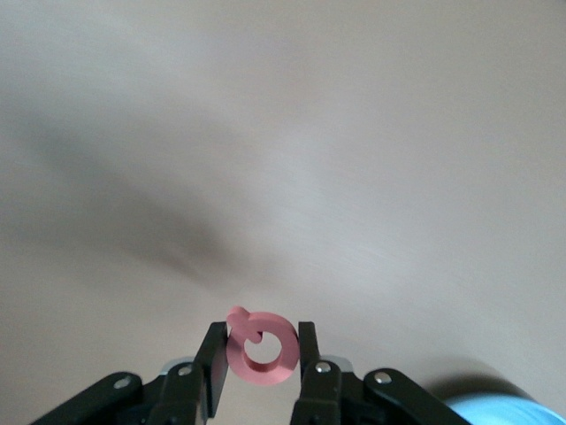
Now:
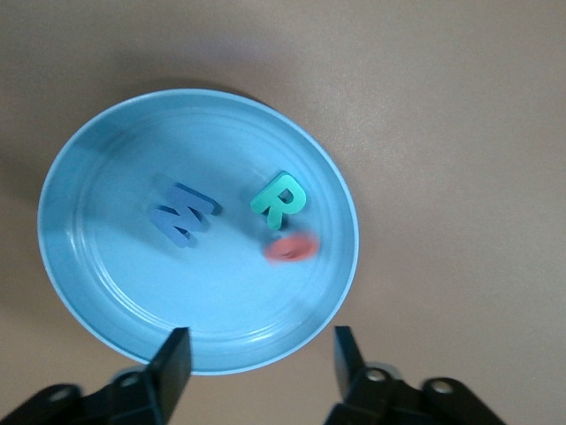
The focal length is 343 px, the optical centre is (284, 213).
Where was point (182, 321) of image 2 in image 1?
out of view
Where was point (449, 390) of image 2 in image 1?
on the gripper
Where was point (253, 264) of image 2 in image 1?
out of view
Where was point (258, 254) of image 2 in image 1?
out of view
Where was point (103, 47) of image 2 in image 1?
[420, 353]
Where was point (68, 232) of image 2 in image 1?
out of view
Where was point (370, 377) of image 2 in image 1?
on the gripper
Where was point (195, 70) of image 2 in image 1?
[476, 366]
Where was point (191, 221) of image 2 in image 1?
out of view
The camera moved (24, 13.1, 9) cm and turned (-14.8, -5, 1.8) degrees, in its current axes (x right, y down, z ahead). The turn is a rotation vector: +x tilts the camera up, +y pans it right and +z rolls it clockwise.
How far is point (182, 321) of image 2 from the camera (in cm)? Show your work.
Same point in image 1: out of view, so can't triangulate
Depth by eye ≈ 25.3 cm
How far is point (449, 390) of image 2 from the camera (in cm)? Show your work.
Same point in image 1: it moves with the camera, so can't triangulate
Depth by eye ≈ 10.0 cm
